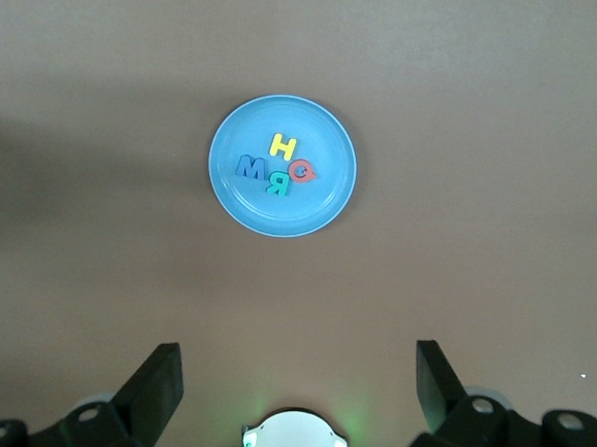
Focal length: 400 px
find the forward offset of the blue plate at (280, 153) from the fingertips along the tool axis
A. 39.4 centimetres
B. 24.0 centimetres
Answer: A.
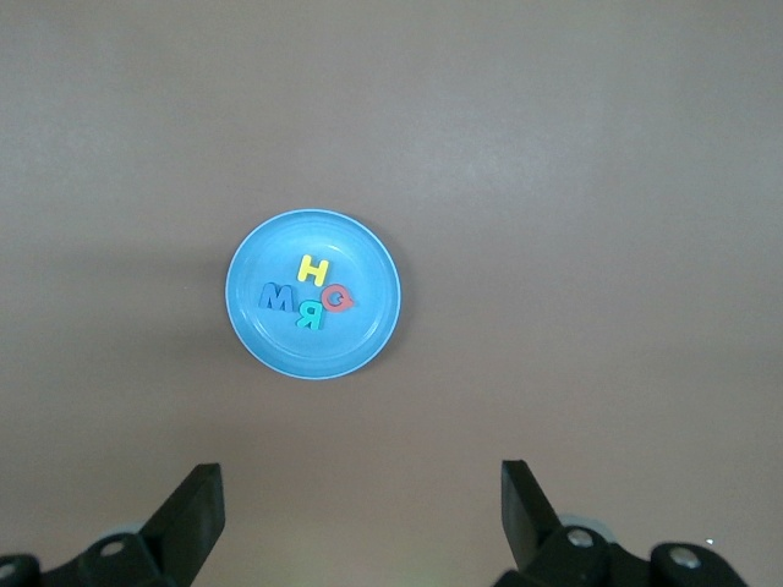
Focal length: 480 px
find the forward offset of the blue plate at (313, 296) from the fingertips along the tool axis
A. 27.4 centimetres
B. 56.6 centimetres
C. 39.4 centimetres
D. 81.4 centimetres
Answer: C.
